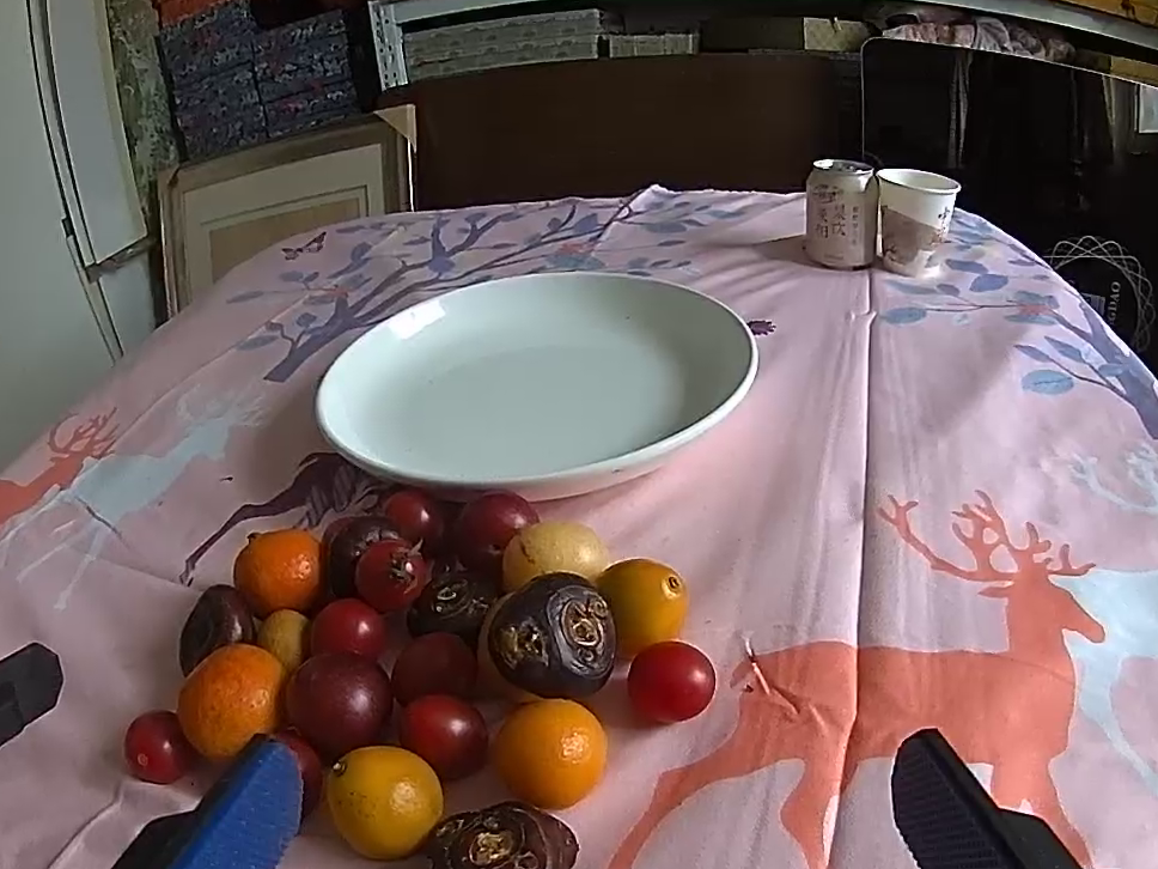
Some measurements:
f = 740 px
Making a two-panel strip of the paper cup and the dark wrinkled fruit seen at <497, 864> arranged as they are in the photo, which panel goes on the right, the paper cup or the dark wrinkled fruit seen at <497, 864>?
the paper cup
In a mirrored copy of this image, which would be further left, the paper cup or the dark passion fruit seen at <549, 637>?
the paper cup
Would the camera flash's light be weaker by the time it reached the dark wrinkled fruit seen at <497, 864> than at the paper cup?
no
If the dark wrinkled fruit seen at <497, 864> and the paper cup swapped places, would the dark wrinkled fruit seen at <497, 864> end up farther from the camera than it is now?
yes
